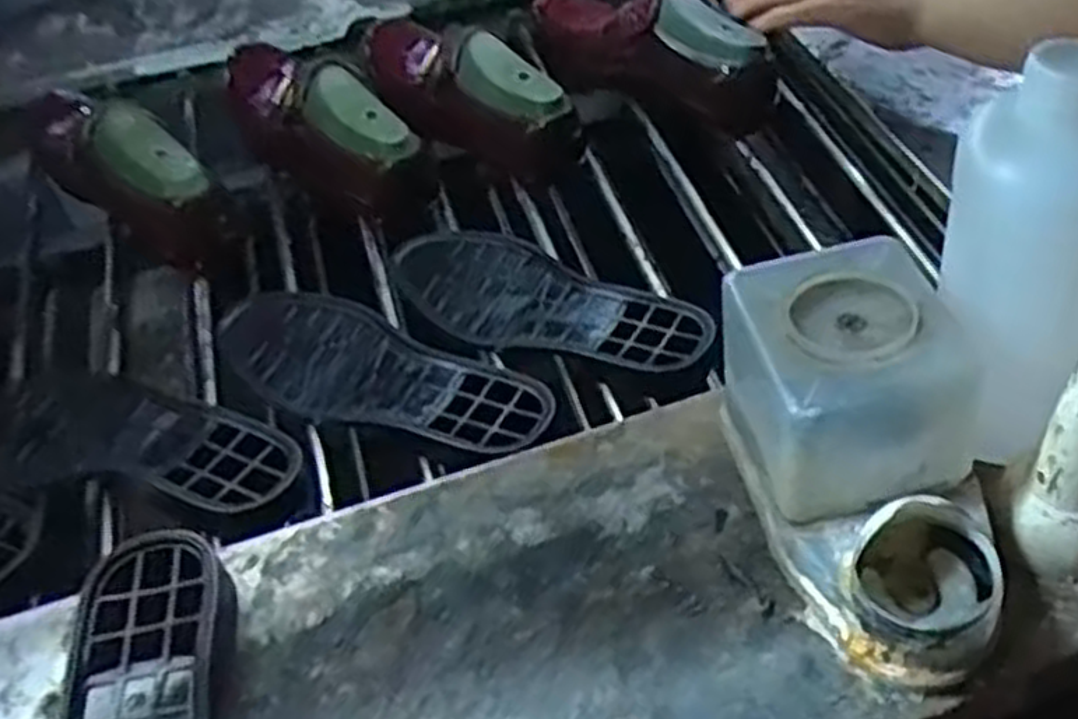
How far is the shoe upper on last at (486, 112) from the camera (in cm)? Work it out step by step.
Edges: (365, 38), (582, 147)
Physical size ≈ 21.5 cm
Apparent size = √((582 - 365)² + (147 - 38)²) = 243 px
Focal length ≈ 1040 px
Distance = focal length · physical size / apparent size = 1040 · 21.5 / 243 = 92.0 cm
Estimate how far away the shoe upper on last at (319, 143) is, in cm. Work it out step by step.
Edges: (230, 58), (425, 202)
Physical size ≈ 20.0 cm
Apparent size = √((425 - 230)² + (202 - 58)²) = 242 px
Distance = focal length · physical size / apparent size = 1040 · 20.0 / 242 = 86.0 cm
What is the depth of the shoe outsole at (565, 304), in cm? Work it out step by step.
Edges: (392, 254), (704, 357)
Physical size ≈ 23.7 cm
Apparent size = √((704 - 392)² + (357 - 254)²) = 329 px
Distance = focal length · physical size / apparent size = 1040 · 23.7 / 329 = 74.9 cm
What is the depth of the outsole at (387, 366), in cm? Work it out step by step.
Edges: (220, 322), (547, 430)
Physical size ≈ 22.7 cm
Apparent size = √((547 - 220)² + (430 - 322)²) = 344 px
Distance = focal length · physical size / apparent size = 1040 · 22.7 / 344 = 68.6 cm
